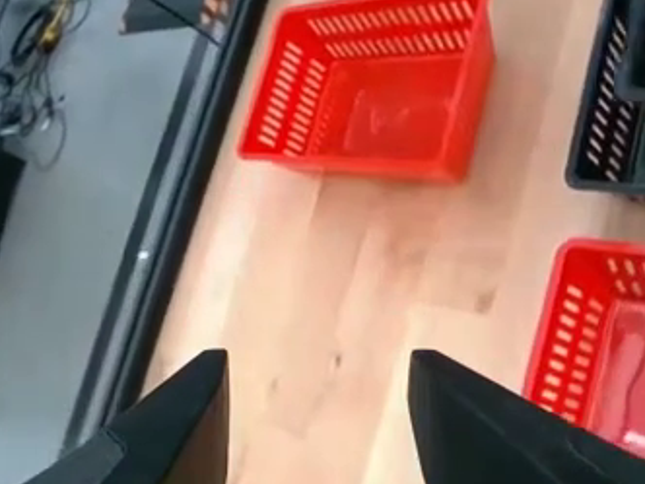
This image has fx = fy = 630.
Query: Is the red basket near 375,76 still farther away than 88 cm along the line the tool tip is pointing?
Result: no
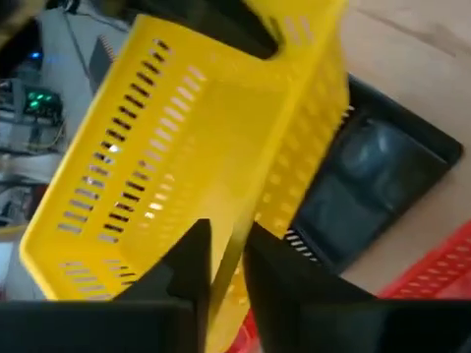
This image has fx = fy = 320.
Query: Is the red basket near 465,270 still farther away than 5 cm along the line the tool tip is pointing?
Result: yes
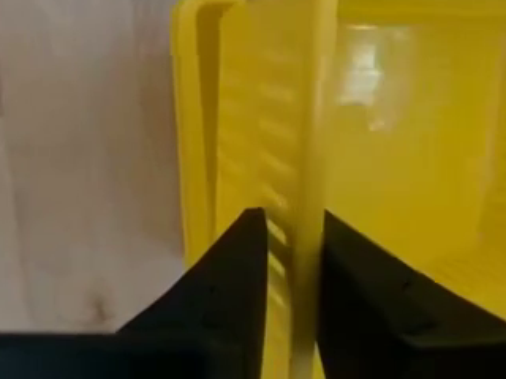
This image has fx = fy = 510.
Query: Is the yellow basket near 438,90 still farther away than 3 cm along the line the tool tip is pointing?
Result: yes
